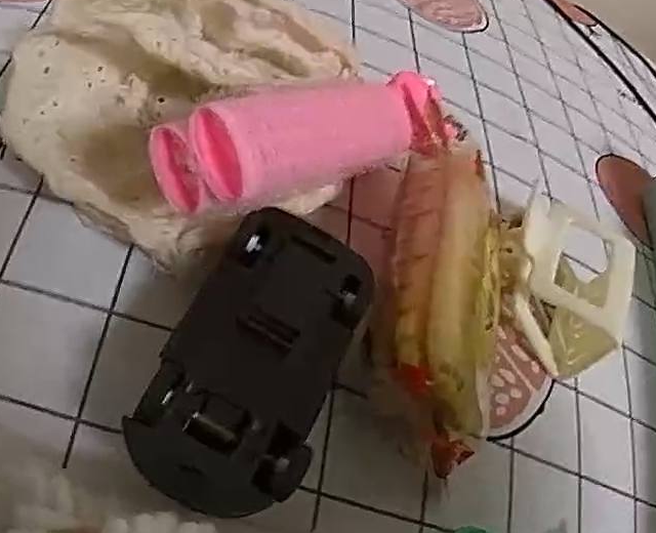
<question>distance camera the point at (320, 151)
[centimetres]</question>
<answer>14.0 centimetres.</answer>
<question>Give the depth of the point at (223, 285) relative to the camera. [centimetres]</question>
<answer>13.4 centimetres.</answer>
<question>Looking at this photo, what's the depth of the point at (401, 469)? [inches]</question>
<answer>6.1 inches.</answer>
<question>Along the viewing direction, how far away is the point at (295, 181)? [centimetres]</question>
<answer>13.2 centimetres.</answer>
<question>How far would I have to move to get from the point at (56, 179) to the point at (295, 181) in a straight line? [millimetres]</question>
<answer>60 millimetres.</answer>
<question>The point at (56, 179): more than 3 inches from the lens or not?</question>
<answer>Yes.</answer>
